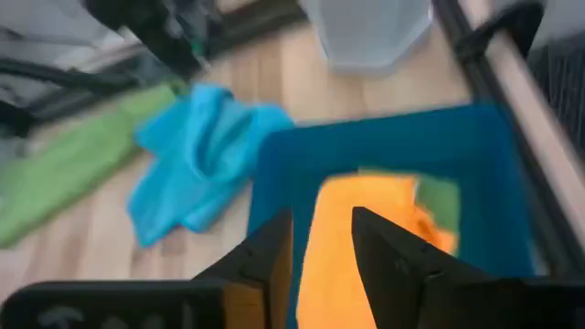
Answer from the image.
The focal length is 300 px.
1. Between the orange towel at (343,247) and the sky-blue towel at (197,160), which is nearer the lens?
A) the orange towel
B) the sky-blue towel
A)
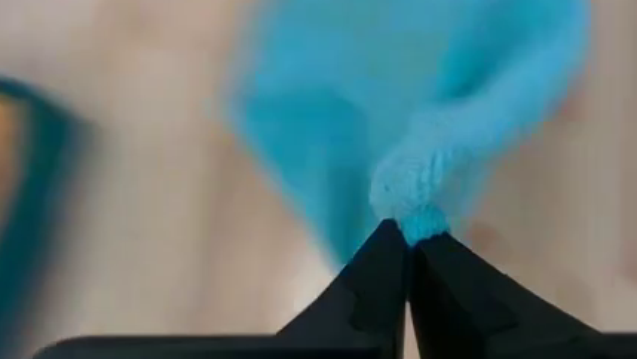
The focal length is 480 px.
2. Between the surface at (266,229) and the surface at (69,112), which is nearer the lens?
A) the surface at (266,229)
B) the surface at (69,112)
A)
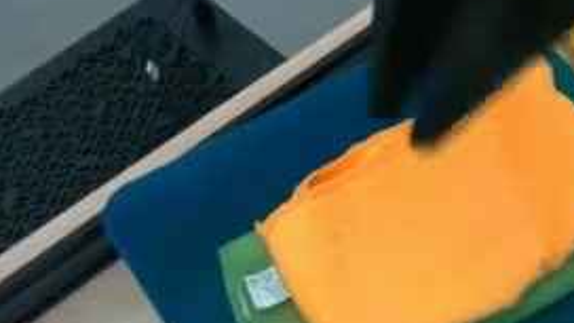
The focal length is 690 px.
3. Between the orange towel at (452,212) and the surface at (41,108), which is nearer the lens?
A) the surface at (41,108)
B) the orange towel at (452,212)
B)
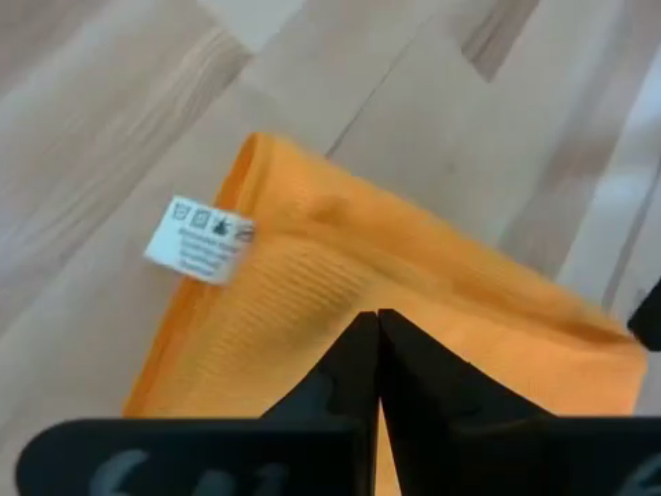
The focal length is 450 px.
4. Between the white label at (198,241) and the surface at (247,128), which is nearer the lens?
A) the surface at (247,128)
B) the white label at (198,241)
B)
